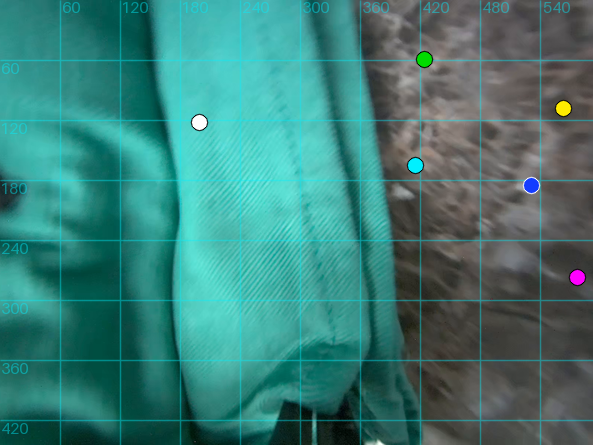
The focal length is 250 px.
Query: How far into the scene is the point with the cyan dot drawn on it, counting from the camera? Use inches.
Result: The depth is 3.4 in.
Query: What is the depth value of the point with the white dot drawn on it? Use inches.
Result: 2.9 in, roughly.
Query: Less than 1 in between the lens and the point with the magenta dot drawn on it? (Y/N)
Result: N
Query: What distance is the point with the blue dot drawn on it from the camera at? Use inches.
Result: The point with the blue dot drawn on it sits about 2.9 in away.
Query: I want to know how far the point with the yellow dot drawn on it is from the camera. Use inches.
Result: Around 2.7 in.
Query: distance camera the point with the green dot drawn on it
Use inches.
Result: The point with the green dot drawn on it sits about 3.3 in away.
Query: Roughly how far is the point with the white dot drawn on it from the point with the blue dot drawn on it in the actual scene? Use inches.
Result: Just about 4.0 in.
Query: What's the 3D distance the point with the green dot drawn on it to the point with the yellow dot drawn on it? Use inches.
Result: My estimate is 1.7 in.
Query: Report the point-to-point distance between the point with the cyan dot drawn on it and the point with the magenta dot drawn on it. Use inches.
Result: Straight line: 2.3 in.
